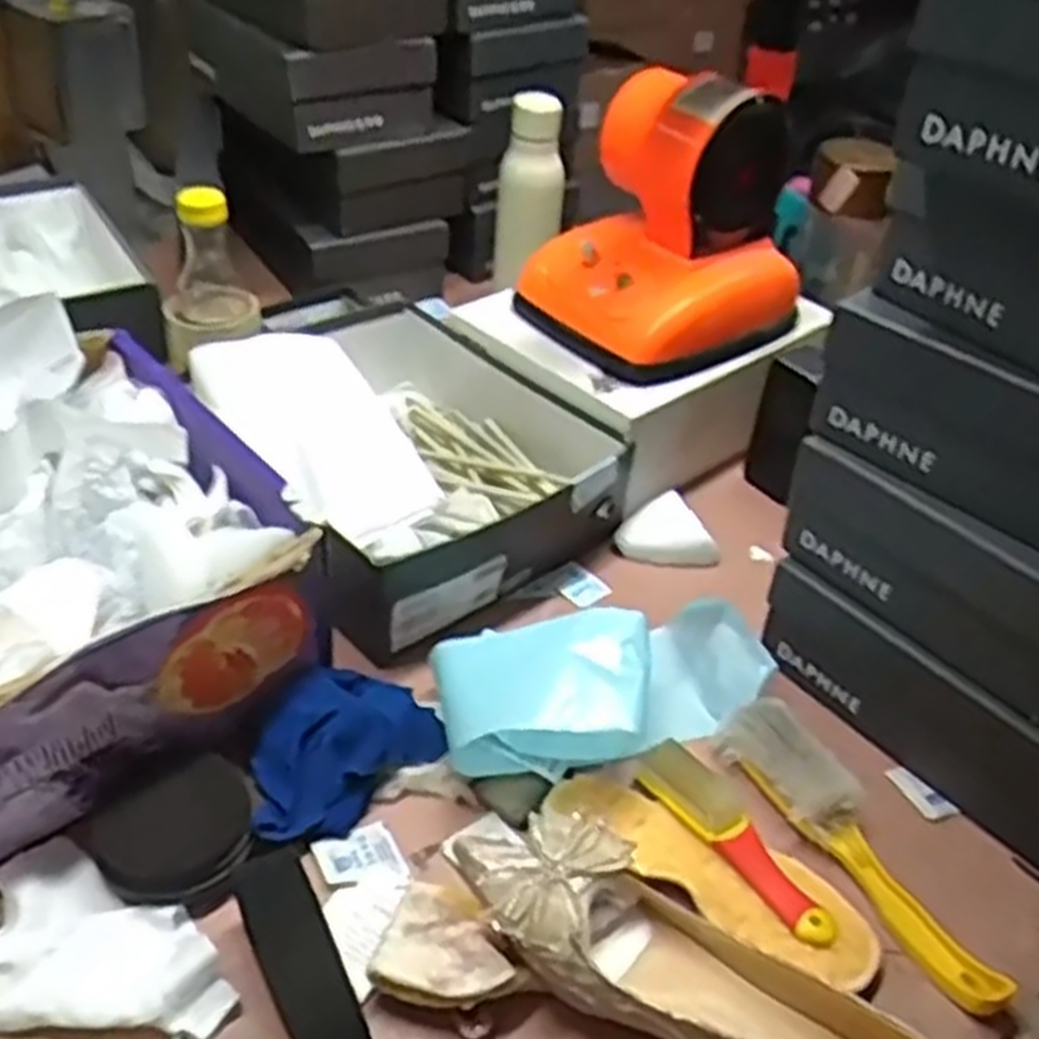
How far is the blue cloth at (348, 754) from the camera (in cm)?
68.3
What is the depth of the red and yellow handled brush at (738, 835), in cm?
65.6
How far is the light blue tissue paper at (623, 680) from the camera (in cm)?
72.0
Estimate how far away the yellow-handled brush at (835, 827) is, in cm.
65.8
